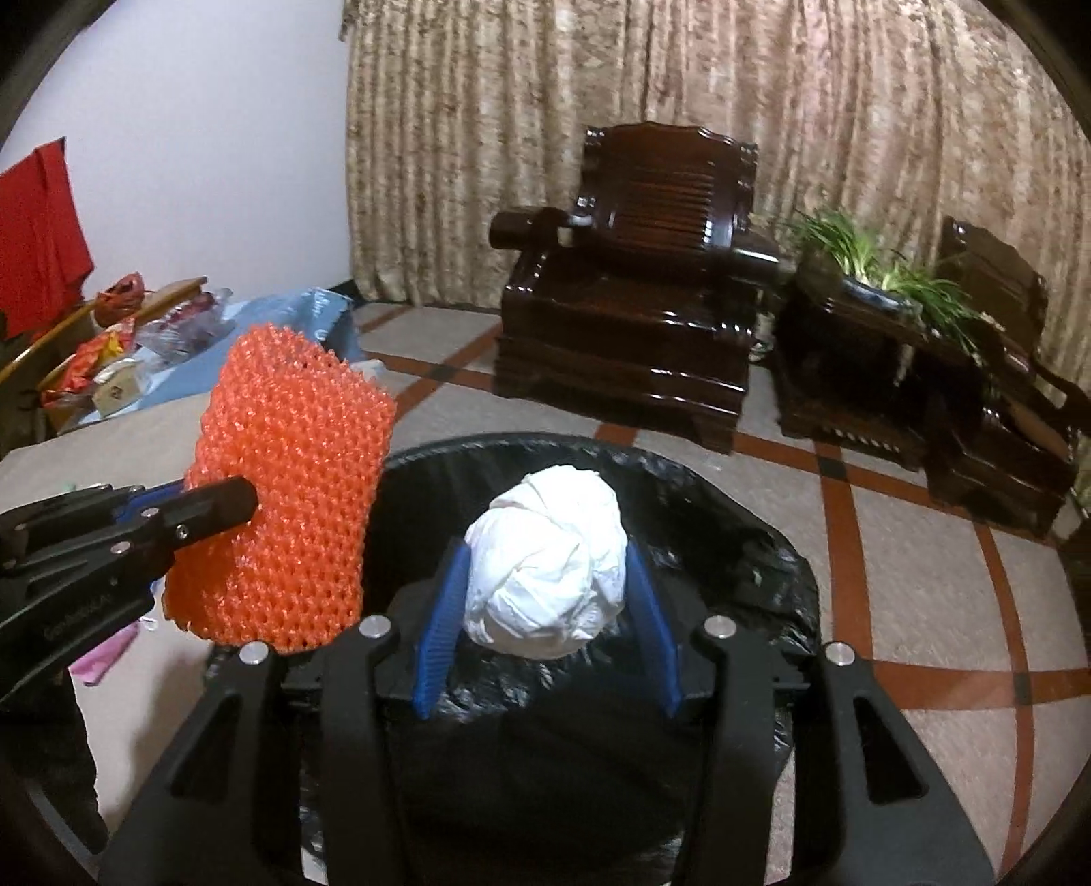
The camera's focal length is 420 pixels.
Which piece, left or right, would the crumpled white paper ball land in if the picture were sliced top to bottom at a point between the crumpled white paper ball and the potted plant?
left
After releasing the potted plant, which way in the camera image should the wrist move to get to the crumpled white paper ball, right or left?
left
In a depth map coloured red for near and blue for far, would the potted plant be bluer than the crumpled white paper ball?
yes
